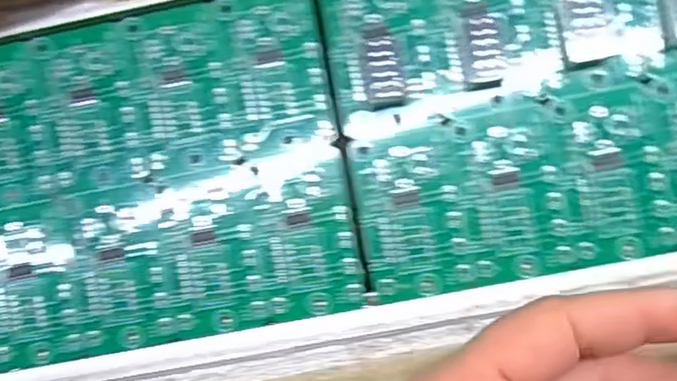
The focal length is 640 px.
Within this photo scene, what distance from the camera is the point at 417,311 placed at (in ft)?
0.750

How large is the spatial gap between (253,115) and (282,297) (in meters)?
0.069

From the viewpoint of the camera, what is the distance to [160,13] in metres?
0.251

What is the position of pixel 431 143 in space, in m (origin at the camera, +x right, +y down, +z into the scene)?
(0.034, -0.017, 0.241)

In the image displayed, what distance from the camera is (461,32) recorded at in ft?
0.806

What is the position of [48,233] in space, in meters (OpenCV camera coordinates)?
(-0.112, 0.017, 0.242)

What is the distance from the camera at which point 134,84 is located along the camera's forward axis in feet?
0.814

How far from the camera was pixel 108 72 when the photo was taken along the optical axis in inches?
9.80

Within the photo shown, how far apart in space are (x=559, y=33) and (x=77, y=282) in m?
0.203

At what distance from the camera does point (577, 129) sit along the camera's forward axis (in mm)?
240

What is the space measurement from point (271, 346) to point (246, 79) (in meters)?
0.100

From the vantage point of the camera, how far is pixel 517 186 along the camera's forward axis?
9.38 inches

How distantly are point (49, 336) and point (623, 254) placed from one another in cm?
21.8

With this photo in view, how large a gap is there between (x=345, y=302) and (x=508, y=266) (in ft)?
0.201

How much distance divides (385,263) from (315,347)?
0.040 m

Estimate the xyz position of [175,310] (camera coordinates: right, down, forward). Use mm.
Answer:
(-62, 46, 238)

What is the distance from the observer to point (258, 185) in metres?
0.241

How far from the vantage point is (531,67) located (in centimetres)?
24.3
